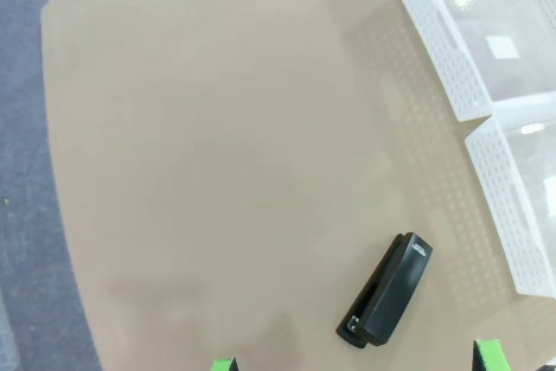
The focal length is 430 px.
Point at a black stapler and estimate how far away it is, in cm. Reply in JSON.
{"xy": [369, 322], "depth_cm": 36.5}
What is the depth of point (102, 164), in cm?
37.3
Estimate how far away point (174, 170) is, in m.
0.390
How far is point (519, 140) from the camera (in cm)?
49.8
